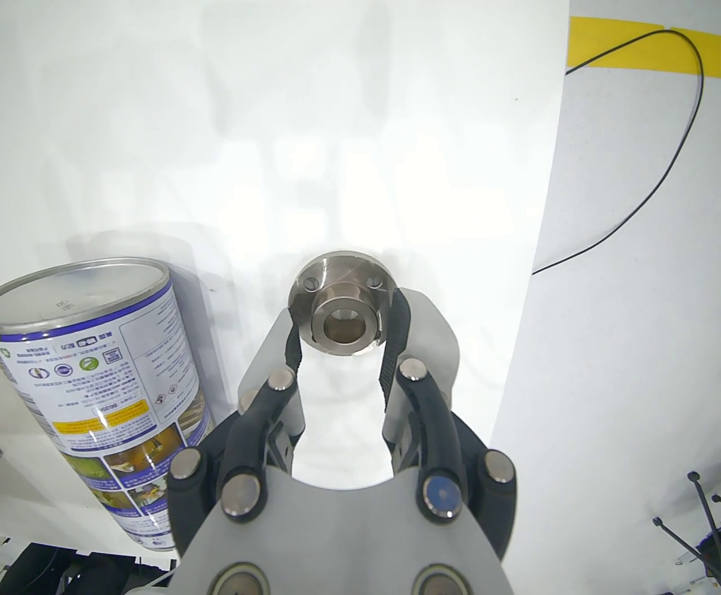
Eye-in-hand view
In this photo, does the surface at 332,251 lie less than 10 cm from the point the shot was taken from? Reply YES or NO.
NO.
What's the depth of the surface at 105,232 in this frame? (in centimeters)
12.6 cm.
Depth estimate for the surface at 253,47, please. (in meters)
0.099 m.
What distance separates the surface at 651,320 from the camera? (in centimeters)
79.3 cm.
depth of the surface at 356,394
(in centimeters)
17.6 cm.
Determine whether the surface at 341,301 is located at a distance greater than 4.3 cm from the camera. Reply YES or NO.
YES.
